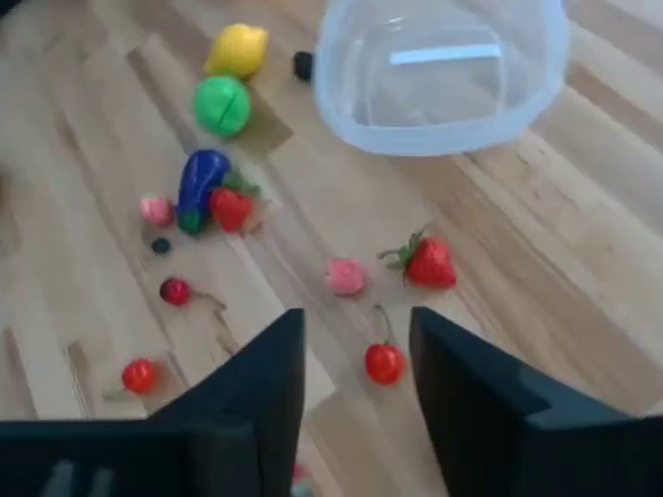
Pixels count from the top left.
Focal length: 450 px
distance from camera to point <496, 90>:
34.6 cm
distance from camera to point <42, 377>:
37.0 cm
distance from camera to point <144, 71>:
47.0 cm
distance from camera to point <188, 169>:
37.2 cm
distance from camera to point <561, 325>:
27.8 cm
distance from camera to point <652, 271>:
27.5 cm
